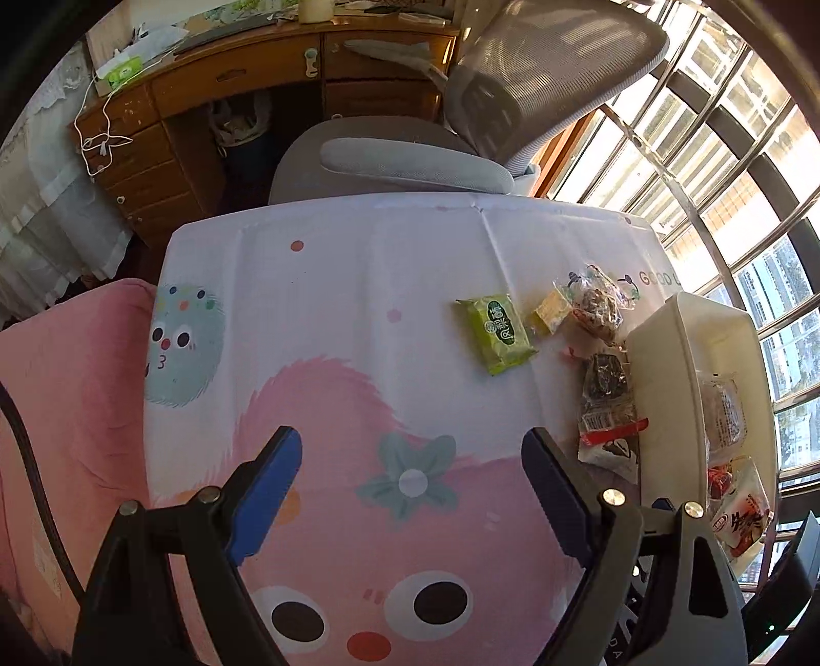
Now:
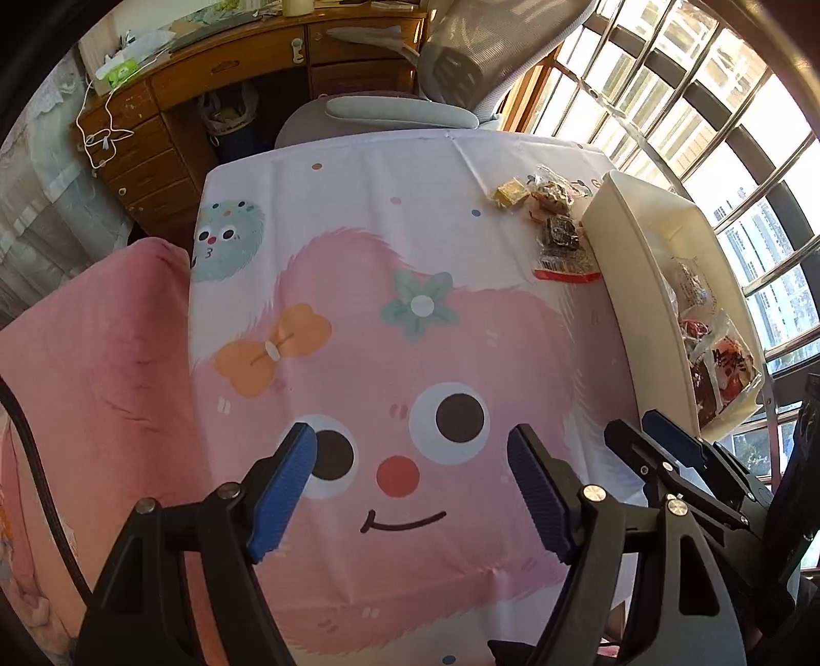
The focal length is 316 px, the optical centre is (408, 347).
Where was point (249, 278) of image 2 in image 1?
[205, 414]
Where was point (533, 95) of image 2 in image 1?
[571, 137]
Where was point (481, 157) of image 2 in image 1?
[514, 242]
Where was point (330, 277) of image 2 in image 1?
[300, 433]
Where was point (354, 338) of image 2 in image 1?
[327, 518]
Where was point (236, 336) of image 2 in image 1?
[194, 485]
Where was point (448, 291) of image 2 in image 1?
[448, 463]
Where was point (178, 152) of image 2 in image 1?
[179, 165]
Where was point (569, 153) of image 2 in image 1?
[616, 232]
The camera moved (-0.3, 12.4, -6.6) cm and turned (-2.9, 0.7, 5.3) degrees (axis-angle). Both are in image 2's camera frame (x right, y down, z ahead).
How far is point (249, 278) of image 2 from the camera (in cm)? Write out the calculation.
Match in image 1: (205, 414)
Lens distortion: too large to triangulate
Depth ≈ 27.6 cm
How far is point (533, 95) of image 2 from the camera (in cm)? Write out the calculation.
Match in image 1: (571, 137)
Lens distortion: too large to triangulate
Depth ≈ 62.3 cm
